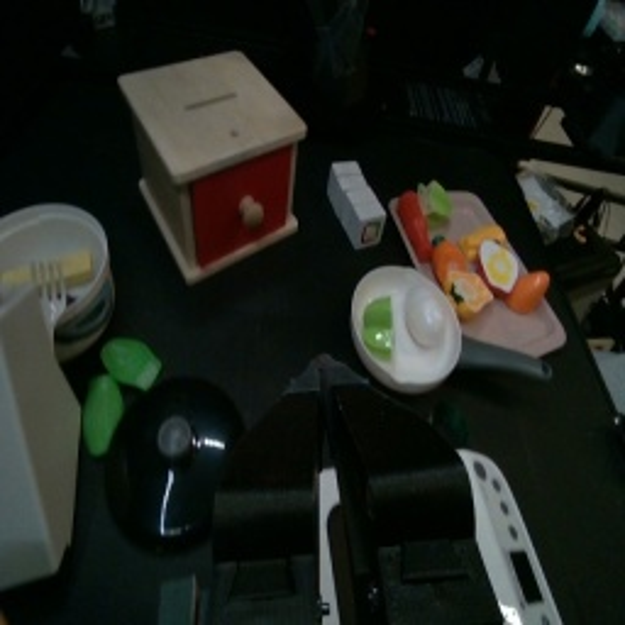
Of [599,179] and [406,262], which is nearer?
[406,262]

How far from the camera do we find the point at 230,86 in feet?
1.324

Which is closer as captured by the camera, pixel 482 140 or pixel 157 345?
pixel 157 345

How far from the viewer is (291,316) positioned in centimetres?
39.7

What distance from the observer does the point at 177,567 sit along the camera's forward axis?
0.268 m

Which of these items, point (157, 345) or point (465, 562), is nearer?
point (465, 562)

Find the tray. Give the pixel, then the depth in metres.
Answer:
(543, 325), 0.457 metres

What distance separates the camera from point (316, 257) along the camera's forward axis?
1.457ft

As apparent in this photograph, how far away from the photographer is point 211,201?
36.1 cm

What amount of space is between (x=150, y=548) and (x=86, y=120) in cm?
44.4

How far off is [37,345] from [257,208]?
20.9 centimetres

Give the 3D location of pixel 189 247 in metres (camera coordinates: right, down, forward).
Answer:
(-0.124, -0.051, 0.382)

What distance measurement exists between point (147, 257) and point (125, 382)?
0.126 meters

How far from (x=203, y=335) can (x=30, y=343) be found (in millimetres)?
154

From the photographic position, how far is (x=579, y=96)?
0.782 meters

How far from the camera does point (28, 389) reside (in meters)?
0.221

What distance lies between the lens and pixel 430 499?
0.072 meters

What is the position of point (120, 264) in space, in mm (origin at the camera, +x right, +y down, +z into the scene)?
(-201, -40, 397)
